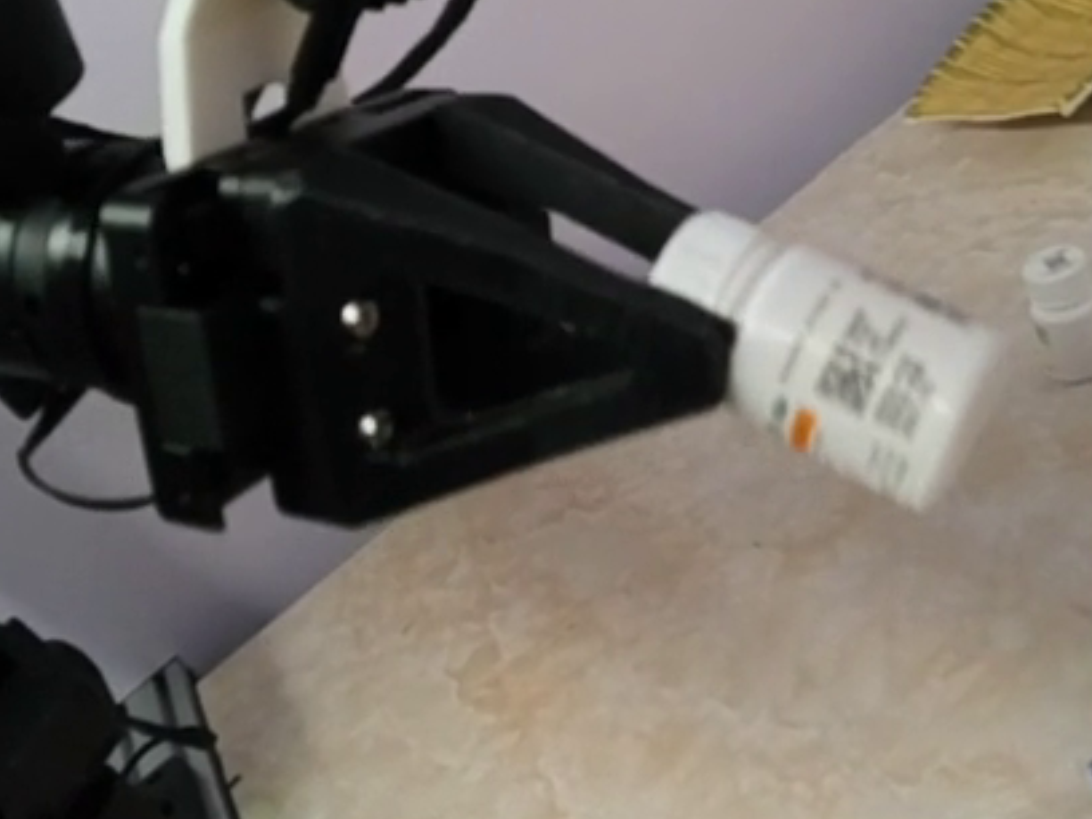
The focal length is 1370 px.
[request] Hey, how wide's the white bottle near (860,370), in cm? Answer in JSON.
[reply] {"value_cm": 3.0}
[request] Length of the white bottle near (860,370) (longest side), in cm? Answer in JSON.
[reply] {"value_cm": 6.0}
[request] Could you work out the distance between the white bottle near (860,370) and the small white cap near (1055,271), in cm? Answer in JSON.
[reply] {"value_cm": 33.0}
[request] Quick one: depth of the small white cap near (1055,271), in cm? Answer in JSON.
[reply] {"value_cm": 52.1}
